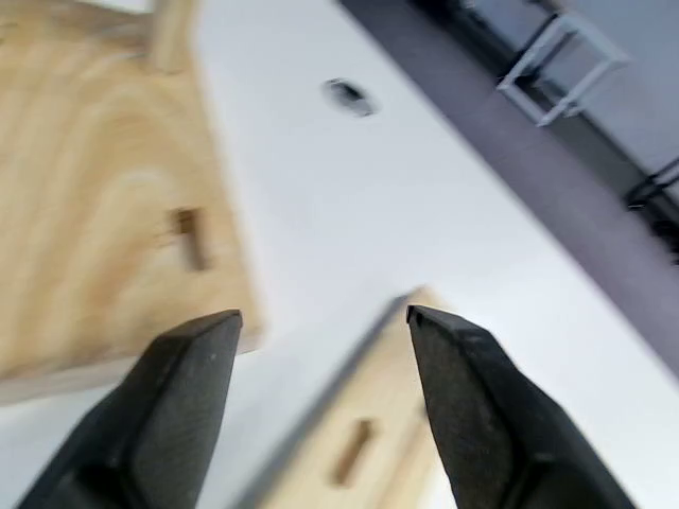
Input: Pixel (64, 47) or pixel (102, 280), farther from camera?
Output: pixel (64, 47)
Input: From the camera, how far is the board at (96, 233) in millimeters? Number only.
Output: 143
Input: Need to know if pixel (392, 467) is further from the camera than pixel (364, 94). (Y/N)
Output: N
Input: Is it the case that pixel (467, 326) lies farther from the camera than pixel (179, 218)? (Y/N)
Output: N
